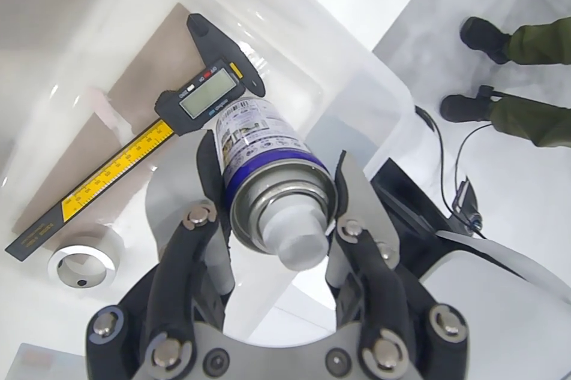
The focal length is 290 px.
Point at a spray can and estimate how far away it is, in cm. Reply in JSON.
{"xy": [249, 135], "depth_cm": 12.8}
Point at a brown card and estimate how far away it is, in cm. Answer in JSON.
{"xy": [104, 141], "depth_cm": 20.9}
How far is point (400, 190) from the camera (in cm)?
84.7
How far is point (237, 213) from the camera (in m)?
0.112
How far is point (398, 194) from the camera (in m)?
0.861
